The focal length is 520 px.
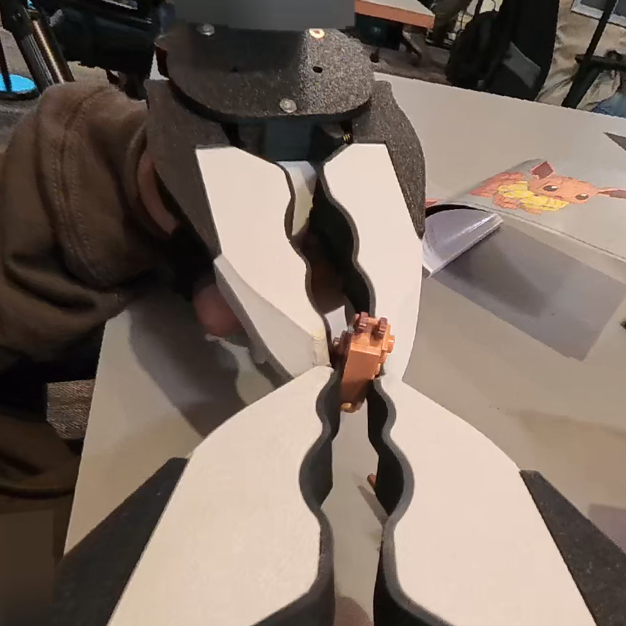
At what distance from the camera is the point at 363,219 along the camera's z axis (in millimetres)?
182

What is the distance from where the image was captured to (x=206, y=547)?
0.243 ft

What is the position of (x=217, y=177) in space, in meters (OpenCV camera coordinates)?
(-0.029, -0.039, 0.179)

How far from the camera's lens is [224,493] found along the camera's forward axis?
0.085 meters

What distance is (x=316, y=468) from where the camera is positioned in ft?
0.310

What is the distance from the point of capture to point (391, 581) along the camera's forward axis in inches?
2.63

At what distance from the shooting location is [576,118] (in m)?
0.751

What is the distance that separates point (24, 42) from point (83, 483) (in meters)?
0.428

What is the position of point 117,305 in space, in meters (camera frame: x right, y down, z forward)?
(-0.099, 0.001, 0.282)

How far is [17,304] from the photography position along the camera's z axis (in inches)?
10.74

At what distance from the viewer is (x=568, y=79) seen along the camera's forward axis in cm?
224.5

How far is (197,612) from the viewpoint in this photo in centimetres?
6.4

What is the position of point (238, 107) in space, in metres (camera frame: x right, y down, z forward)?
(-0.023, -0.064, 0.191)
